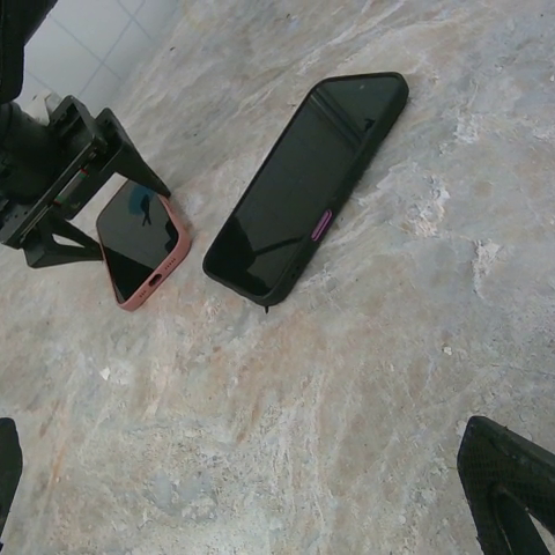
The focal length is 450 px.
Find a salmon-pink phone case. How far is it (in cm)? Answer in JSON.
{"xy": [176, 257], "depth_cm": 31.8}
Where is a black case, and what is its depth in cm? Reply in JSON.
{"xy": [369, 147], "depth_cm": 24.1}
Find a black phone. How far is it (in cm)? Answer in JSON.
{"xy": [271, 236], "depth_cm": 25.6}
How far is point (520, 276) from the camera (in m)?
0.17
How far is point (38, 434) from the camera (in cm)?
33.7
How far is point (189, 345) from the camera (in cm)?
27.3
